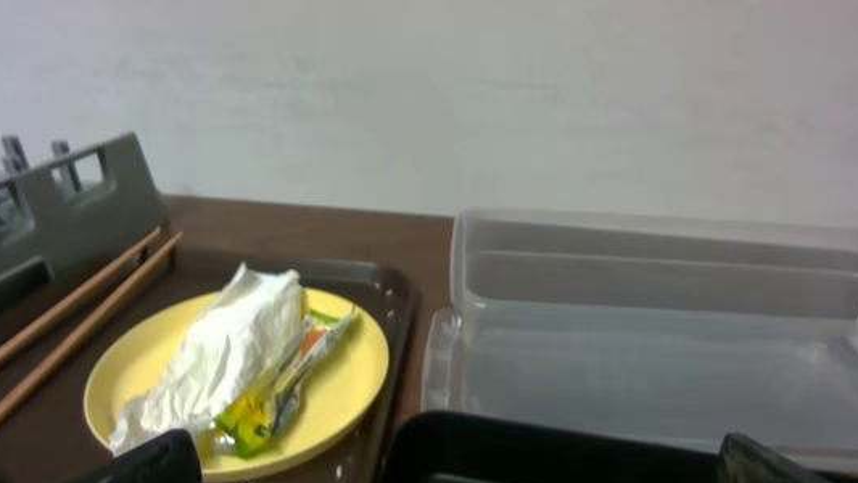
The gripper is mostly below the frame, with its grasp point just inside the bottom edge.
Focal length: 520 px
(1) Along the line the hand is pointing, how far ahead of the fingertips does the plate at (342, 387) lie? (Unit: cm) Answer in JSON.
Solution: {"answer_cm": 21.6}
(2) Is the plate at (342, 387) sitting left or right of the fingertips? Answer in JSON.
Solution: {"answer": "left"}
